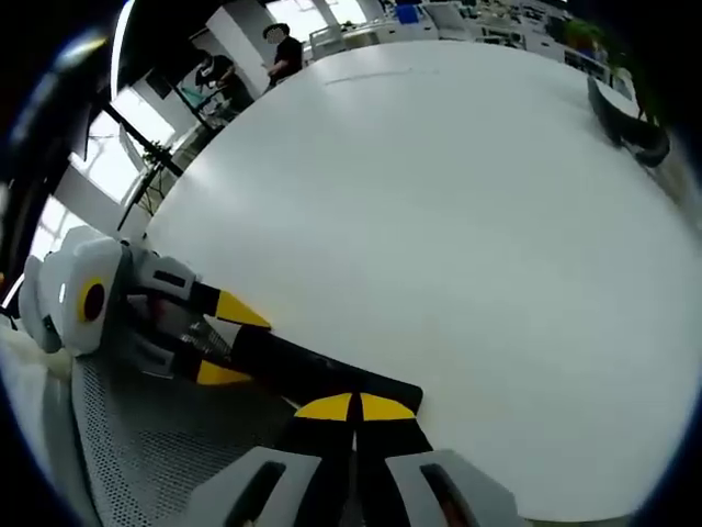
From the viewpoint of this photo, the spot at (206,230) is 12.1 inches away.
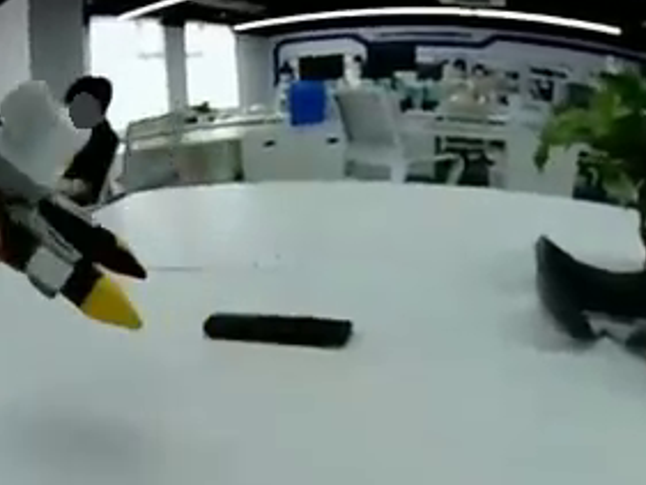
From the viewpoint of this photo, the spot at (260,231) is 32.7 inches away.
